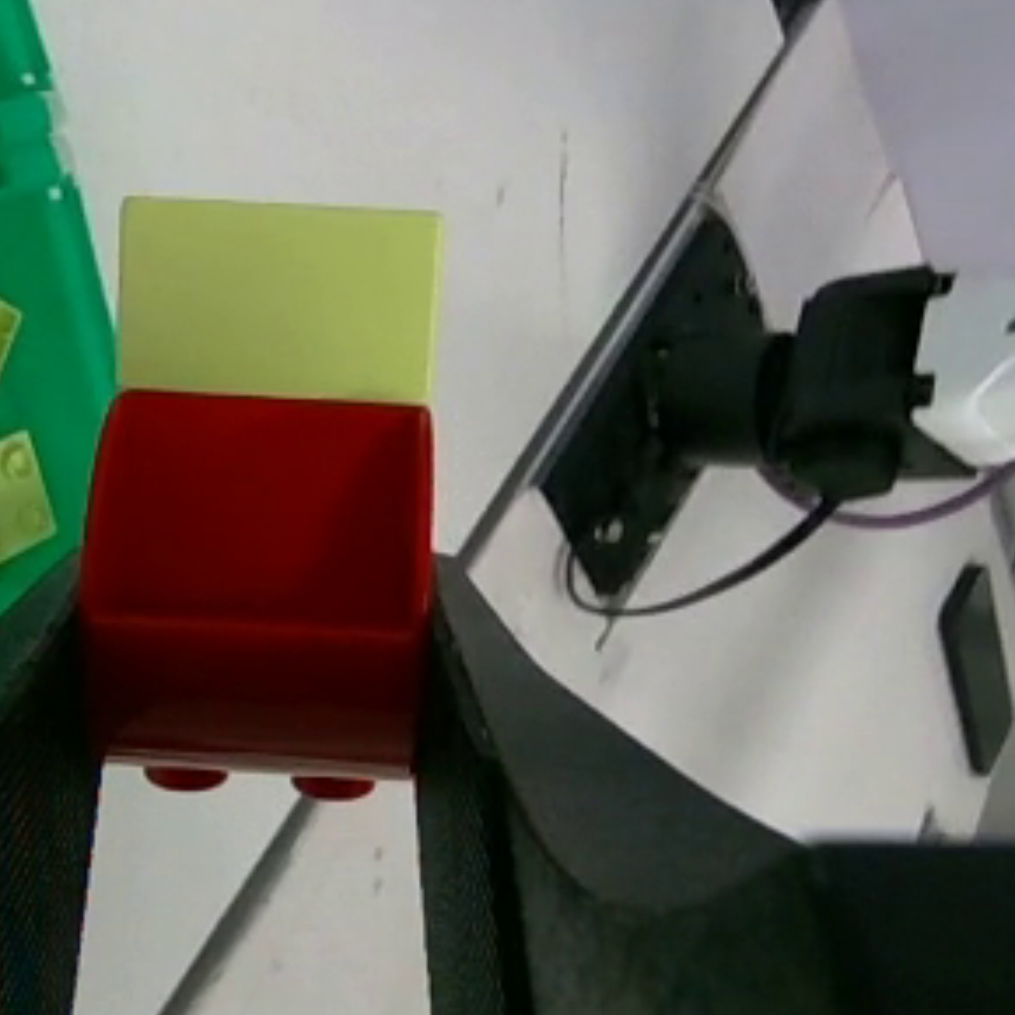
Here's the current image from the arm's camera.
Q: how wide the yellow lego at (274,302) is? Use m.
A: 0.018
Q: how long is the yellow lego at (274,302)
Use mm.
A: 30
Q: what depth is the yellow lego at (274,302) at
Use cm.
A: 13.1
